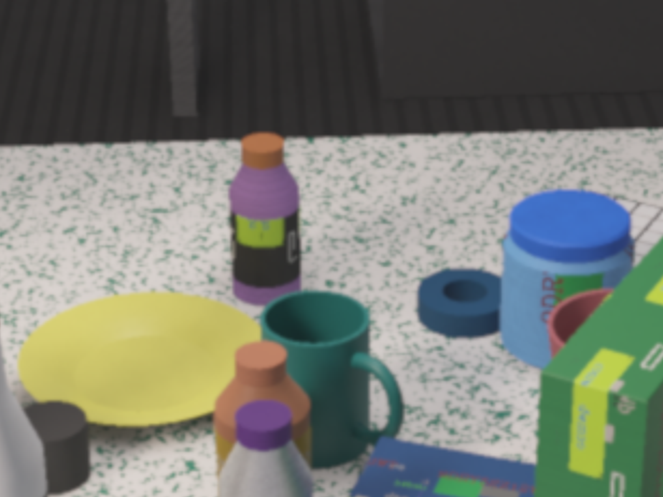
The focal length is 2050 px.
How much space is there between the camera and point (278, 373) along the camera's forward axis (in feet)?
3.854

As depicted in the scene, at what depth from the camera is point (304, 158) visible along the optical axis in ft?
5.443

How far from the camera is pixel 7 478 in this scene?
1.029m

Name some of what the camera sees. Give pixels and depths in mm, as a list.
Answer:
- mug [332, 371]: 1243 mm
- box [642, 455]: 983 mm
- bottle [263, 222]: 1420 mm

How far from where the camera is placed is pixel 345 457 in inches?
50.32

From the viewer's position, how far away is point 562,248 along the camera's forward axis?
1.323 m

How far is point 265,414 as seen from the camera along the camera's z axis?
1.084 meters

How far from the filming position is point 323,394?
125.0 centimetres

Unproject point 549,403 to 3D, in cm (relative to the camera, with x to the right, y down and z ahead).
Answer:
(10.6, 7.5, 99.8)

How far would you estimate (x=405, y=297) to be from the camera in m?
1.461
